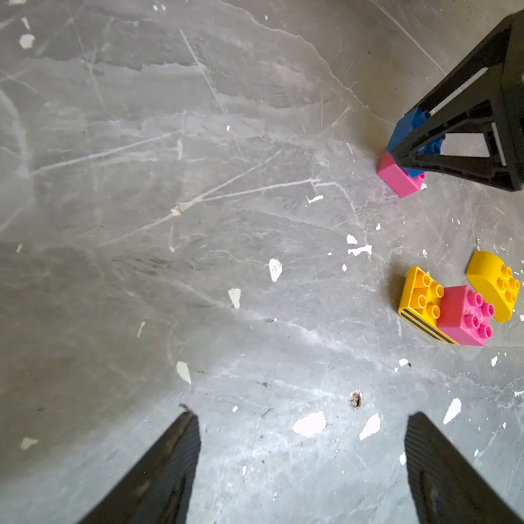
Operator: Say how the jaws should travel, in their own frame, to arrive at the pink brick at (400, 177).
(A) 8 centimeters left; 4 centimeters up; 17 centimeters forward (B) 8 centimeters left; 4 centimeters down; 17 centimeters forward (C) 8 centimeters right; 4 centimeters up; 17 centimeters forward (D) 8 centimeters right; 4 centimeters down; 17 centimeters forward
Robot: (C)
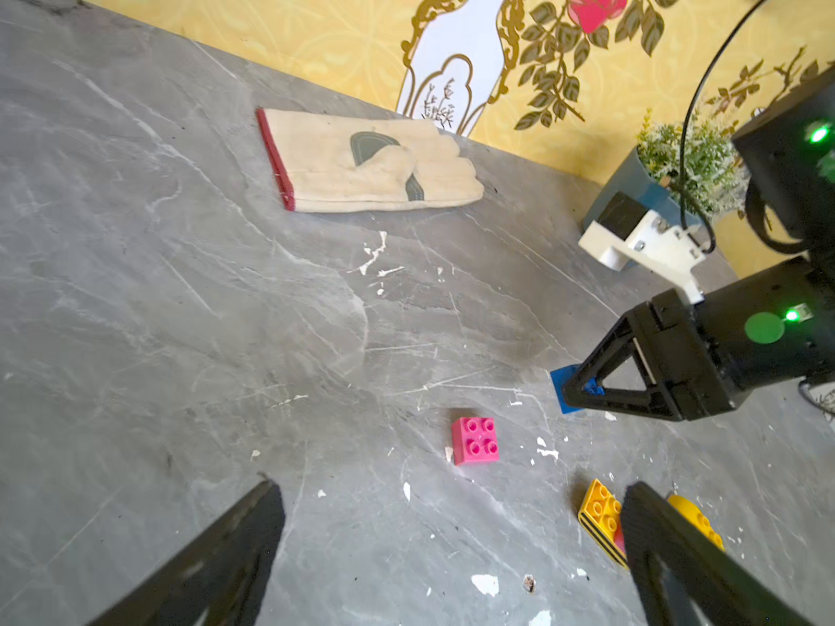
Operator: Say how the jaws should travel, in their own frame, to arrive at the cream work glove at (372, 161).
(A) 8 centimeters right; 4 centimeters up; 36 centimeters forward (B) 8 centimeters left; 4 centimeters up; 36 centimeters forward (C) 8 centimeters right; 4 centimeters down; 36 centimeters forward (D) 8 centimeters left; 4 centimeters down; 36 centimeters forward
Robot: (B)
